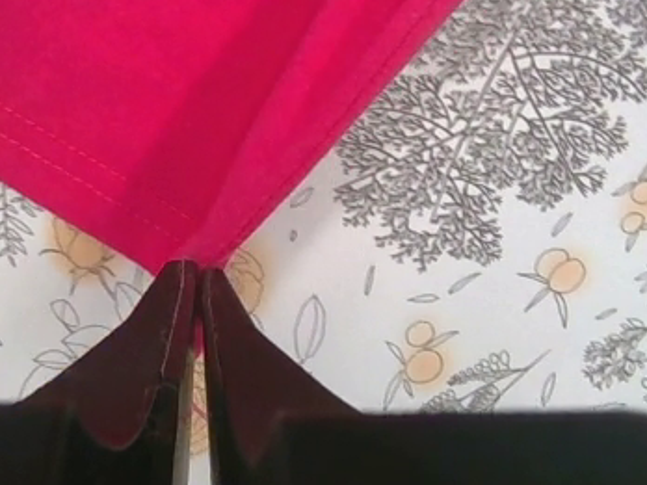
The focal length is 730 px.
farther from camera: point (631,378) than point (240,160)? yep
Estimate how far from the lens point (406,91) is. 194 mm.
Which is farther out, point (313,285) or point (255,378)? Point (313,285), I'd say.
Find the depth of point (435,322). Somewhere near 221 mm.
